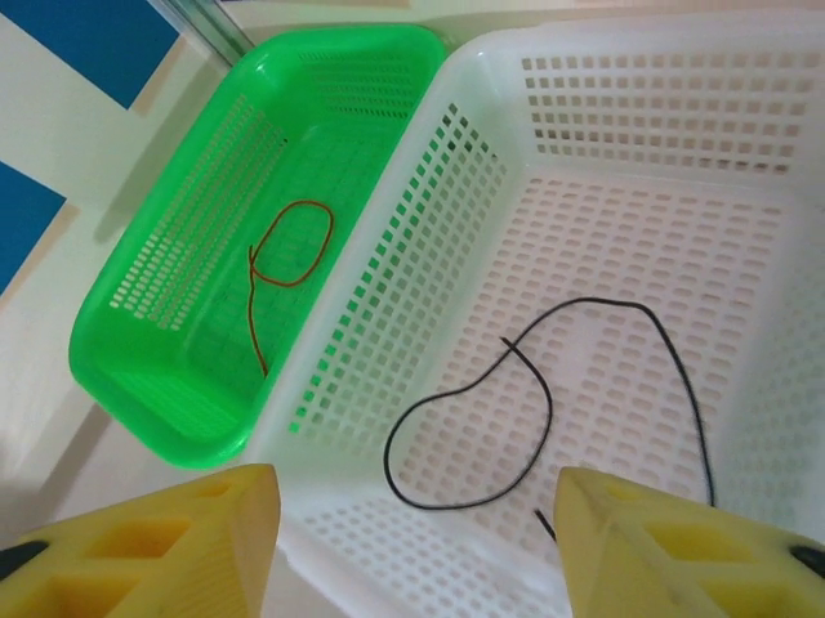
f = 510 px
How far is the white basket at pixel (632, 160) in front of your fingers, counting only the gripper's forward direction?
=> The forward distance from the fingertips along the approach axis to the white basket at pixel (632, 160) is 29.5 centimetres.
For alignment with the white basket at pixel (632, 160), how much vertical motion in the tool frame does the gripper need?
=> Relative to where the jaws point in the wrist view, the white basket at pixel (632, 160) is 0.7 centimetres up.
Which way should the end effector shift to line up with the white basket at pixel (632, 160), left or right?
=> Compared with the jaws, the white basket at pixel (632, 160) is off to the right.
